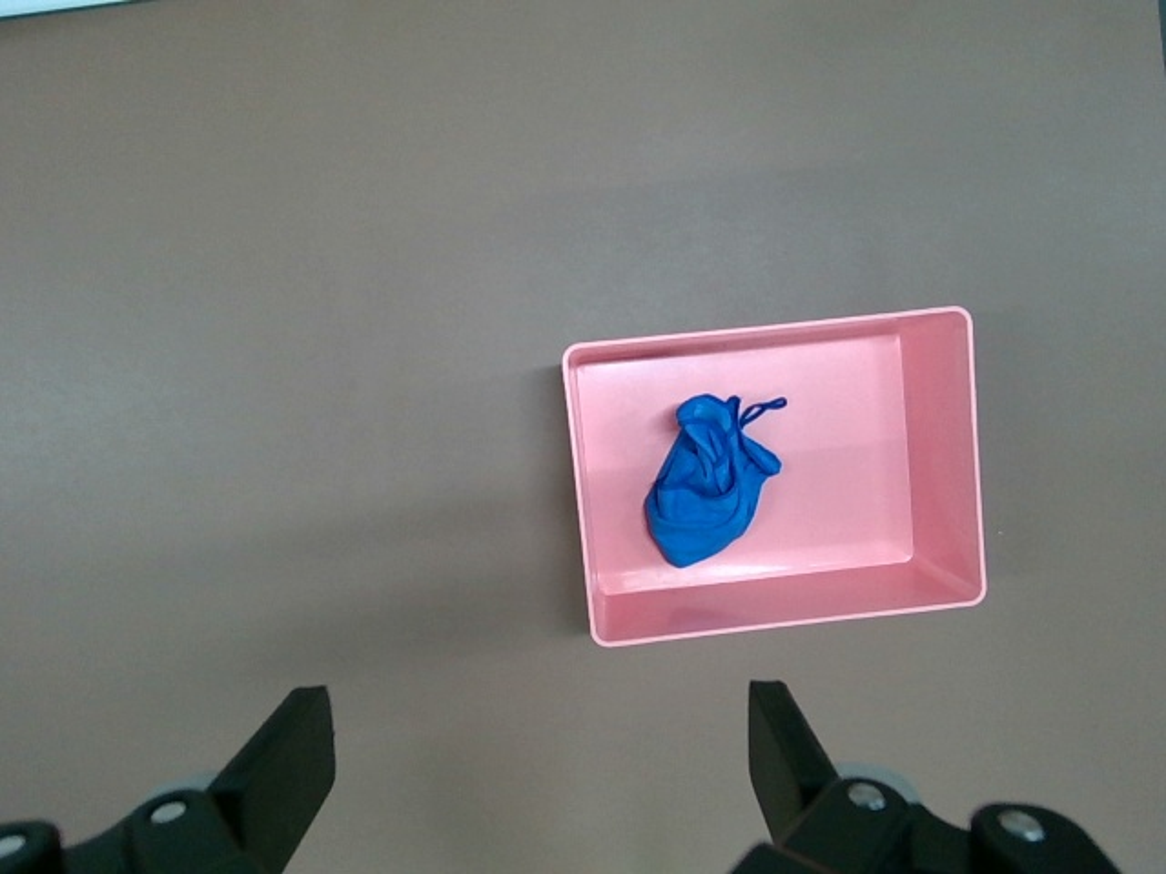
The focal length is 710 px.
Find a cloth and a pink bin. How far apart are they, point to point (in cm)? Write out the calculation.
Cloth: pixel (715, 472), depth ≈ 60.2 cm
Pink bin: pixel (868, 527), depth ≈ 64.9 cm
Offset across the image ≈ 15.9 cm
Depth offset = 64.9 - 60.2 = 4.7 cm
Distance = sqrt(offset across the image^2 + depth offset^2) = sqrt(15.9^2 + 4.7^2) = 16.6 cm
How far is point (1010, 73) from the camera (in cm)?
61.4
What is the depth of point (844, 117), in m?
0.61
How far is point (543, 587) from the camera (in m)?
0.65
